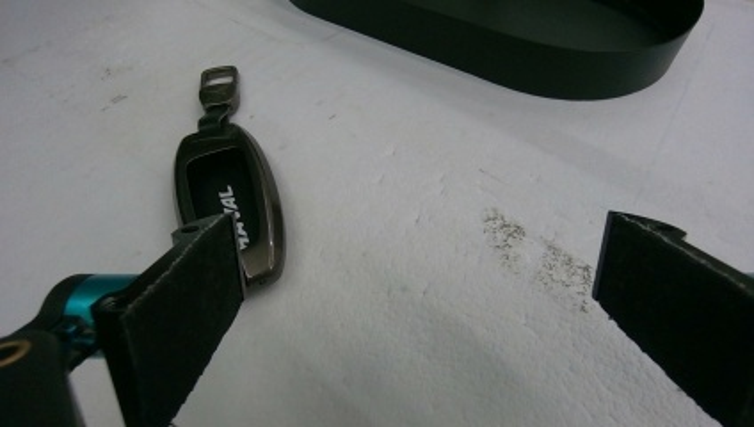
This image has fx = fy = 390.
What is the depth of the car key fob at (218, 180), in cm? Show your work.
True span ≈ 3.9 cm
Opposite edges: (176, 191), (269, 168)
Span in pixels = √((269 − 176)² + (191 − 168)²) = 96 px
Distance = focal length × true span ÷ span in pixels = 390 × 3.9 ÷ 96 = 15.8 cm
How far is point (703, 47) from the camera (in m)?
0.245
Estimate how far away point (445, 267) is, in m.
0.153
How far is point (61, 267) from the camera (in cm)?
15.6
